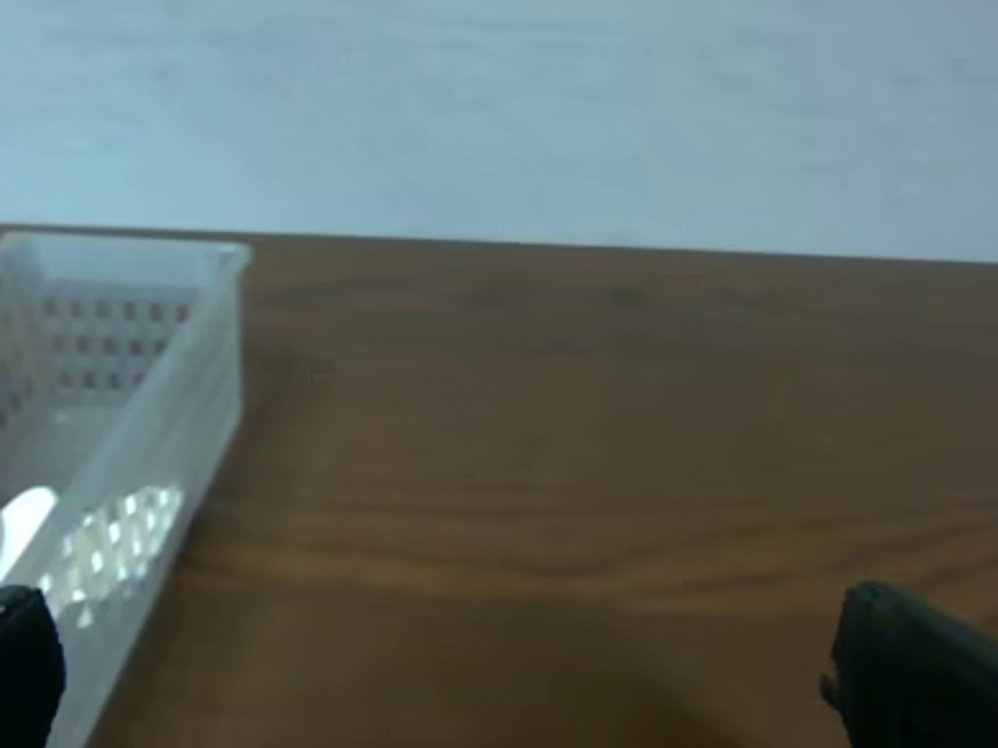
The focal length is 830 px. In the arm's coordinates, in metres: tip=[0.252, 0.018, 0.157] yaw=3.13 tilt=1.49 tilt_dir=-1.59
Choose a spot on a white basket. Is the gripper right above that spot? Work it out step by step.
White basket: pixel (8, 441)
Where the gripper would land: below the image
Gap right in the image ≈ -0.207 m
Gap up in the image ≈ 0.262 m
Image right, in the arm's axes = (cos(yaw), sin(yaw)) = (cos(3.13), sin(3.13)) = (-1.000, 0.012)
Image up, in the arm's axes = (-sin(yaw), cos(yaw)) = (-0.012, -1.000)
Move = gap right · image right + gap up · image up = -0.207 · (-1.000, 0.012) + 0.262 · (-0.012, -1.000) = (0.204, -0.264) m
Goal = tip + move = (0.252, 0.018) + (0.204, -0.264) = (0.456, -0.246) m
Length of the move = √(0.204² + (-0.264)²) = 0.334 m
Lined up (within 0.02 m)? 0.334 ≥ 0.02, so no
